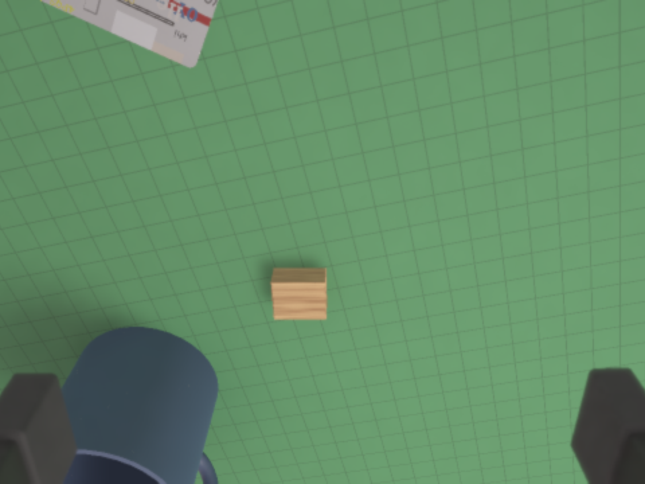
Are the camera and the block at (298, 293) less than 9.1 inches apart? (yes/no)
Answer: No.
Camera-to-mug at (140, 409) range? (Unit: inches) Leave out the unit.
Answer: 12.8
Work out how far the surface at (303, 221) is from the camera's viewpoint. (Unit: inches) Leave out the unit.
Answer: 13.2
